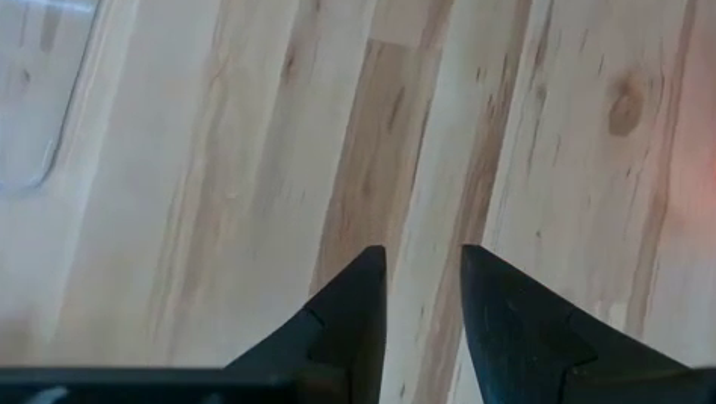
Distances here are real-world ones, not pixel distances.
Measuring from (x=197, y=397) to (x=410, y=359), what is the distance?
0.252 metres

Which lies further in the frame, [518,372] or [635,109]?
[635,109]

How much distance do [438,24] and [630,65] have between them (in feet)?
0.373

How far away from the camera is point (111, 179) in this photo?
28.6 cm

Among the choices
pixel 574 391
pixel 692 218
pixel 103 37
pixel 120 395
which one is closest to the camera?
pixel 120 395

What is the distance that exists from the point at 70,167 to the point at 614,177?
12.25 inches

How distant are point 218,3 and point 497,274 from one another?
0.258 m

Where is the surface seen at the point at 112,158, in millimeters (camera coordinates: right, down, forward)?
(-140, -25, 286)

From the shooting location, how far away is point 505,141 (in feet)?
0.899

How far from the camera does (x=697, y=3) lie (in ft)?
0.884

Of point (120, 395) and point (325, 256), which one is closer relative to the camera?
point (120, 395)

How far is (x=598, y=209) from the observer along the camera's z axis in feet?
0.886

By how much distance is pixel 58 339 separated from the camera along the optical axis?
0.285m

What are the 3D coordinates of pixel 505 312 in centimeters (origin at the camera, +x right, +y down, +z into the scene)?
(2.4, 1.8, 7.8)

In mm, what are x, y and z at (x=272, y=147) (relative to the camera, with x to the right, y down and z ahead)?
(-48, -31, 281)

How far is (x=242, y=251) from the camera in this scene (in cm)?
28.1

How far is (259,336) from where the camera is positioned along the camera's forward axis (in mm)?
279

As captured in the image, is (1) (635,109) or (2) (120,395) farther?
(1) (635,109)

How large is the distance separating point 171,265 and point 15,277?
0.293 ft

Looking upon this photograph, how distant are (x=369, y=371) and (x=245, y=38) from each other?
0.819 feet

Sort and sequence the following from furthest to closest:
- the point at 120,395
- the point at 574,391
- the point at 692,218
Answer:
the point at 692,218
the point at 574,391
the point at 120,395

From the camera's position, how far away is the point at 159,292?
28.3 cm

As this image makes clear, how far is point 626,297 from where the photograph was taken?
0.268 metres
